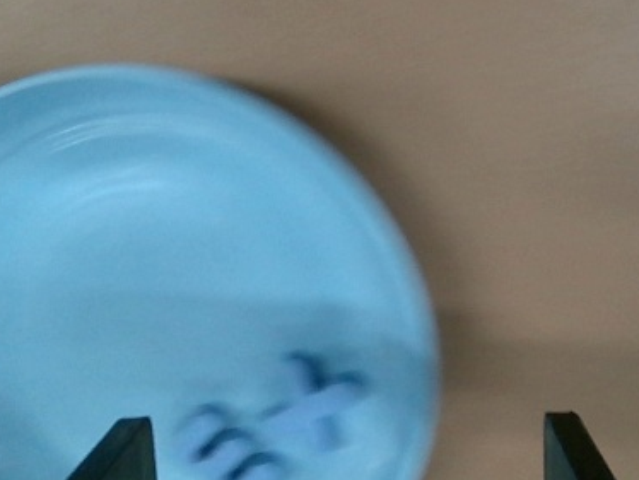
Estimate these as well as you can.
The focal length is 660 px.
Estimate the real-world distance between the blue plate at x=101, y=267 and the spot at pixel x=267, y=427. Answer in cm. 8 centimetres
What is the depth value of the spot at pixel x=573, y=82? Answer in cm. 20 centimetres
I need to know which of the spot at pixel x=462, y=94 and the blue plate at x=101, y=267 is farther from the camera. The blue plate at x=101, y=267
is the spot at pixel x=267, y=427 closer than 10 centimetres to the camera No
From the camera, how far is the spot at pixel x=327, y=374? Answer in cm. 23 centimetres
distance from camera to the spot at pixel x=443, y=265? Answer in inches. 9 inches
